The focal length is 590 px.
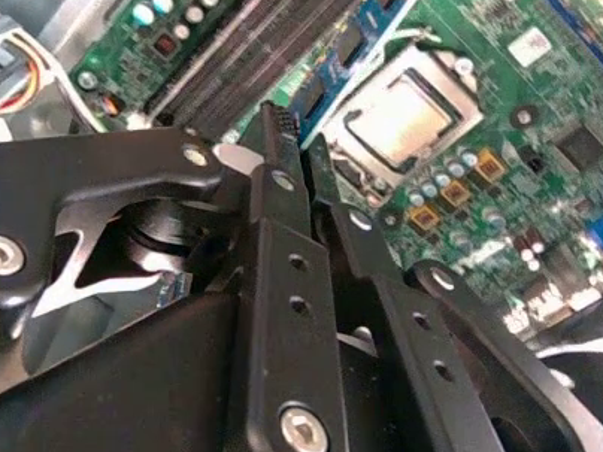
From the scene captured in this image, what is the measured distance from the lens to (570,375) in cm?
24.6

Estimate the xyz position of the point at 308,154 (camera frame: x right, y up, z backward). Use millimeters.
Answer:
(2, 19, -154)

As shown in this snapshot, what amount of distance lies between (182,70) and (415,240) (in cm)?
14.2

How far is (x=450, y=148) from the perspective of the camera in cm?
26.9

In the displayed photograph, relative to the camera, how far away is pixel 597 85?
0.254 m

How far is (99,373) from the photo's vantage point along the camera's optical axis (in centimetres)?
6.8

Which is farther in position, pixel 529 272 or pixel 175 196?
pixel 529 272

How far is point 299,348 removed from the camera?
8.0 centimetres

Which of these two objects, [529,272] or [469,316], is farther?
[529,272]

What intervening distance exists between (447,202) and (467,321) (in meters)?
0.176

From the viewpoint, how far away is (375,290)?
103 mm

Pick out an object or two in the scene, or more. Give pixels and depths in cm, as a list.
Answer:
- socket (406, 118): 25.6 cm

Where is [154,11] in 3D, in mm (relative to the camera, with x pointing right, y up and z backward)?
(-60, 88, -231)

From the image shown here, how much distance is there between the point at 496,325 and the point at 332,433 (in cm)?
5.9

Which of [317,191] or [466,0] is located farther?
[466,0]

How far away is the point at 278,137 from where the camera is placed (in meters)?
0.149

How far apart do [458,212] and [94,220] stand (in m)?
0.222

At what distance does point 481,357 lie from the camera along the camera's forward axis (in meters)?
0.112
